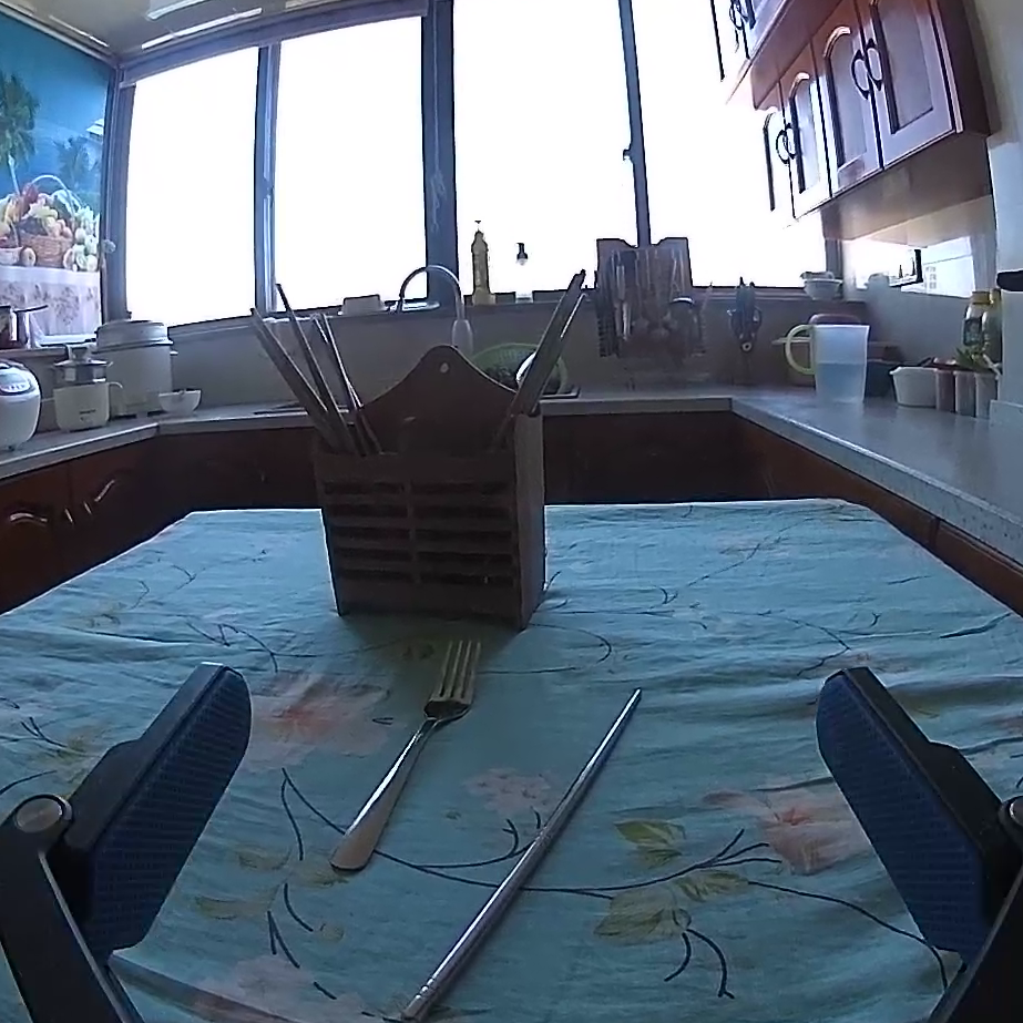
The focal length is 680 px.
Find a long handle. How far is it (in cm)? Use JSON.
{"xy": [362, 834], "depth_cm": 22.5}
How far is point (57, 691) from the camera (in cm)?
30.5
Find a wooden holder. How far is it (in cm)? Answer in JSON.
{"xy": [437, 529], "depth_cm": 42.4}
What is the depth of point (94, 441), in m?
1.276
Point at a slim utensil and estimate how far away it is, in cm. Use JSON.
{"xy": [504, 893], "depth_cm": 19.4}
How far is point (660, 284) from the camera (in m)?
1.809
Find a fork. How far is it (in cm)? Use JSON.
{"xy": [449, 698], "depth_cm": 33.0}
